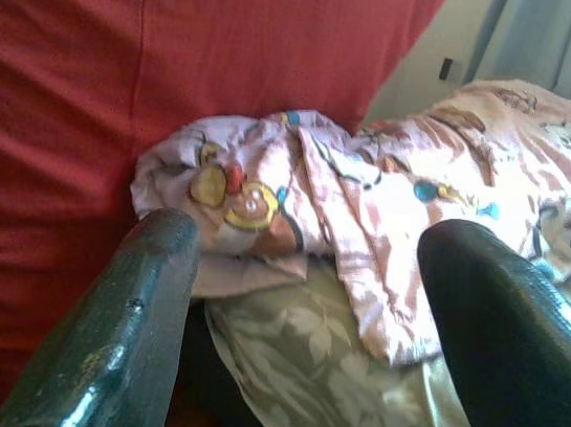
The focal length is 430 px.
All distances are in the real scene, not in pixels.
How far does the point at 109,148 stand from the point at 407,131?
0.656 meters

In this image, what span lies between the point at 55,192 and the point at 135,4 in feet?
0.880

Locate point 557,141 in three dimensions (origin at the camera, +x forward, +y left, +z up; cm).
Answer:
(107.4, -68.9, 18.2)

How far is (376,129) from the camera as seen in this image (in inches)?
44.61

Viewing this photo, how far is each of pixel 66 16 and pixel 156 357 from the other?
0.483 meters

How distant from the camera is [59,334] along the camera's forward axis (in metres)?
0.060

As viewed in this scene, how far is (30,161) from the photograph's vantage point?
1.706 feet

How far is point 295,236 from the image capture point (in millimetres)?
560

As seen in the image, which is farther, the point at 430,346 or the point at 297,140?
the point at 297,140

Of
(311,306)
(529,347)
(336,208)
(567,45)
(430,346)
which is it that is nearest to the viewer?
(529,347)

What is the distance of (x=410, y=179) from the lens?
73.8 cm

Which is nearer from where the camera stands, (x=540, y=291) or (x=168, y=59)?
(x=540, y=291)

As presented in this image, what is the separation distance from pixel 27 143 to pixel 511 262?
56.1 centimetres

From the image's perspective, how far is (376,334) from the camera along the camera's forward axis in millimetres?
492

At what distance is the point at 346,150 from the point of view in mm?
868

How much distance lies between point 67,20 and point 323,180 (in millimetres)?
379

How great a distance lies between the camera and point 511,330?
6.7 cm

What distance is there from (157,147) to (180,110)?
0.068 meters

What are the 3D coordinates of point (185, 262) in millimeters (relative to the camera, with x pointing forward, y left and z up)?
(89, 21, -10)

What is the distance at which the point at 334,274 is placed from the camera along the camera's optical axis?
57.6 centimetres

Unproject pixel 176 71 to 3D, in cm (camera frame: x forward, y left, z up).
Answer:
(59.0, 15.3, 19.8)

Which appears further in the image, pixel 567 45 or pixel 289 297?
pixel 567 45

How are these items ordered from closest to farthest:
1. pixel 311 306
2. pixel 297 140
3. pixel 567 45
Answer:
pixel 311 306 < pixel 297 140 < pixel 567 45
